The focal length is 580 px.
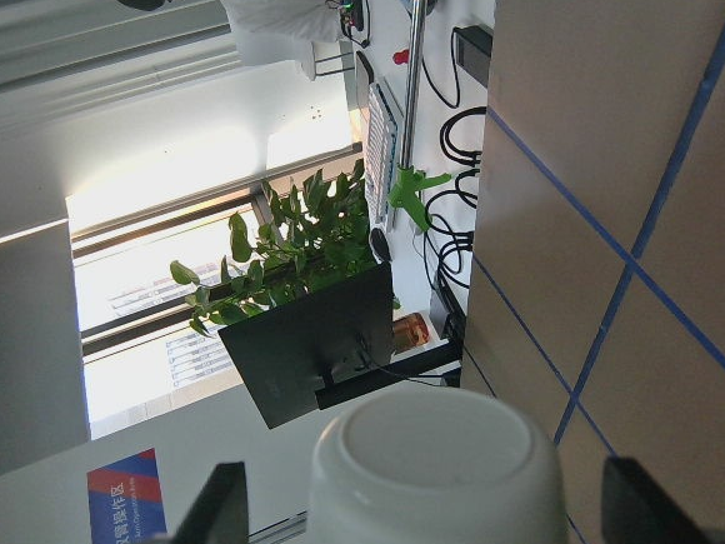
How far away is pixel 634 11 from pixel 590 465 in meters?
0.511

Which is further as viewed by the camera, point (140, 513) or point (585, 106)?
point (140, 513)

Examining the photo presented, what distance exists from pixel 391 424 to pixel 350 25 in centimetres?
116.9

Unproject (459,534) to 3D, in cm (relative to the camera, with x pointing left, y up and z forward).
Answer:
(-1.8, -5.0, 11.1)

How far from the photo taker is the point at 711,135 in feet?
1.149

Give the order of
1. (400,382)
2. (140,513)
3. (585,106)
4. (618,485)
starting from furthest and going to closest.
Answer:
1. (140,513)
2. (400,382)
3. (585,106)
4. (618,485)

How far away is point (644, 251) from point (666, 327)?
63 mm

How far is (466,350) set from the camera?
978 mm

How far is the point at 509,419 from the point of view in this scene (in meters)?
0.130

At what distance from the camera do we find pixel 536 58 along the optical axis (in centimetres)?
49.6

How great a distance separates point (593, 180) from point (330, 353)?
75.0 centimetres

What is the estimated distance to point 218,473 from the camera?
139 millimetres

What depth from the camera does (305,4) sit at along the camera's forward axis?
1.372 metres

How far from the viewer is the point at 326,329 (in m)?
1.078

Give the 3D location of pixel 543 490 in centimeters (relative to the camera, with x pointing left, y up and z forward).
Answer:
(-3.7, -4.4, 11.8)

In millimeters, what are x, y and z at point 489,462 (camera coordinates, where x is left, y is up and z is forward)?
(-26, -39, 120)

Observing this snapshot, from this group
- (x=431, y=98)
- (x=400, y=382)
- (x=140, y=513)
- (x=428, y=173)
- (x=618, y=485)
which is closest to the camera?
(x=618, y=485)

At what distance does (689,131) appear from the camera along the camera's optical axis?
36.7 centimetres

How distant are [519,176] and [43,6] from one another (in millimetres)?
437

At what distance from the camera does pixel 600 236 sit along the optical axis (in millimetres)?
501

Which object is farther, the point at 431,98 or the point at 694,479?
the point at 431,98

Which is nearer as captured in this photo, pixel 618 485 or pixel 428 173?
pixel 618 485

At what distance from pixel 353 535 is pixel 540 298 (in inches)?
22.52
